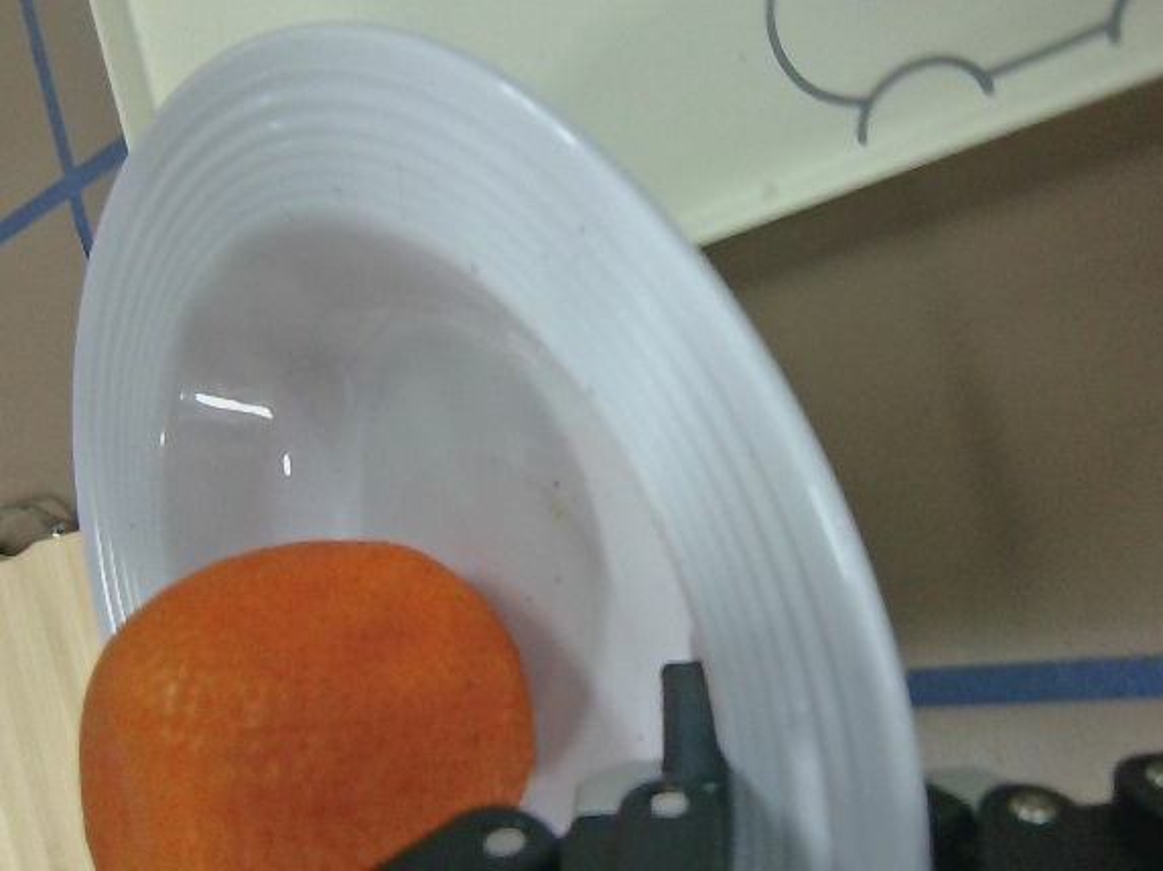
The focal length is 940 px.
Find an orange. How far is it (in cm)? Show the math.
Location: (309, 703)
Opposite edges: (84, 706), (528, 706)
Size in the image = 528 − 84 = 444 px
Real size ≈ 7.4 cm
Distance = focal length × real size / size in the image = 940 × 7.4 / 444 = 15.7 cm
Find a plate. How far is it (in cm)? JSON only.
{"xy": [386, 311], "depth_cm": 17.8}
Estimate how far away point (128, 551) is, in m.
0.22
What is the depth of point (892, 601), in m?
0.23
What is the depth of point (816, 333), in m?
0.23
